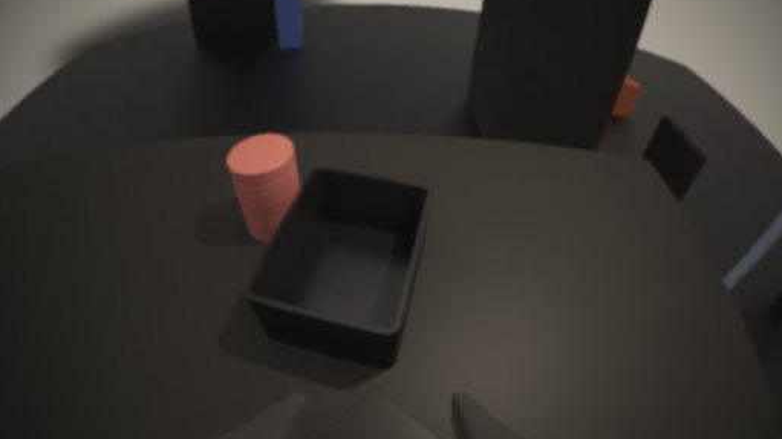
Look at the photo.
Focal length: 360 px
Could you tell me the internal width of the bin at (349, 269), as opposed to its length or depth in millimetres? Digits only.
92
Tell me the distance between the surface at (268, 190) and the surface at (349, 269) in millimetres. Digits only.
89
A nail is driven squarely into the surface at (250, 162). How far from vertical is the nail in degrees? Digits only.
0
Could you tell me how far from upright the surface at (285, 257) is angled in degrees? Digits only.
0
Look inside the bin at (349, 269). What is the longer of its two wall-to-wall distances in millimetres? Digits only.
123
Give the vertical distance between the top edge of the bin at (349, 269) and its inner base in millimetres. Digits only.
52
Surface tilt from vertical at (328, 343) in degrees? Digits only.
0
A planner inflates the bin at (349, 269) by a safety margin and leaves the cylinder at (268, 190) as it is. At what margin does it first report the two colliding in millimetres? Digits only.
10
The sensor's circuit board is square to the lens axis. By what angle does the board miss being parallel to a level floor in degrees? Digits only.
44
